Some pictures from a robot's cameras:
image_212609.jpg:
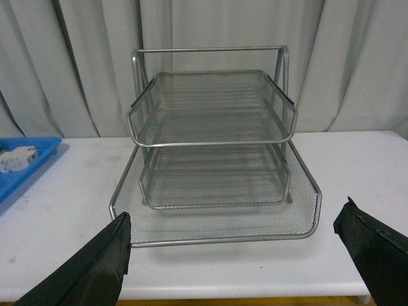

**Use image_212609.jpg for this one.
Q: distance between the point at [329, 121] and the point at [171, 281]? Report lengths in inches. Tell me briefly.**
~23.2 inches

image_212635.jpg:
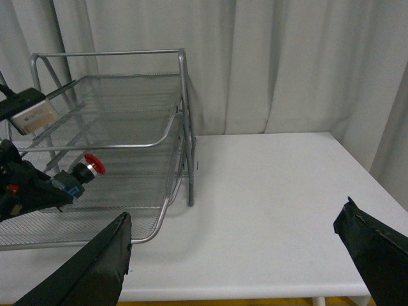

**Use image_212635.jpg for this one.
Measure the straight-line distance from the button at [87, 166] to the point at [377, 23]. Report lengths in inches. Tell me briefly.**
Looks like 25.9 inches.

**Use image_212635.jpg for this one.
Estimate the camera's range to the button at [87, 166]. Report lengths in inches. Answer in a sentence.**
The depth is 12.5 inches.

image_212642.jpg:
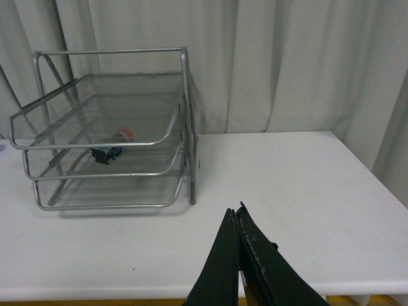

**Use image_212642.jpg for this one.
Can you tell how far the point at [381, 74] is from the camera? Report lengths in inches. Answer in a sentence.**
It's 23.8 inches away.

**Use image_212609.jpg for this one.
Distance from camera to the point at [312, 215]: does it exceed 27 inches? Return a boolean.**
False

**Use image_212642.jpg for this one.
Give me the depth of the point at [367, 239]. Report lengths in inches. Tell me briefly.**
Around 16.0 inches.

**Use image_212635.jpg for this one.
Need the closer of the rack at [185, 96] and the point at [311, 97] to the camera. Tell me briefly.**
Looks like the rack at [185, 96].

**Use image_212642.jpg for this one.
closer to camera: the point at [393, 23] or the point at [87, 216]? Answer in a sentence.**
The point at [87, 216] is in front.

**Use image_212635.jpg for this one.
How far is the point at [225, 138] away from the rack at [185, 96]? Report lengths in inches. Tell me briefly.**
10.7 inches

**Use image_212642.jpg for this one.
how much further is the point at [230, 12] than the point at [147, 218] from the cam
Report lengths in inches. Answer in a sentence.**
The gap is 3.8 inches.

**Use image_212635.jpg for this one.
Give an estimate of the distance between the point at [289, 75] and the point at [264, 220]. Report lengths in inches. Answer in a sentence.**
It comes to 14.7 inches.

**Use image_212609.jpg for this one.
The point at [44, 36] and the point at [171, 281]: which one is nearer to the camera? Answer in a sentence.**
That would be the point at [171, 281].

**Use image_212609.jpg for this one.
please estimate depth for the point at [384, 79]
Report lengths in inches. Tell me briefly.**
24.3 inches, roughly.

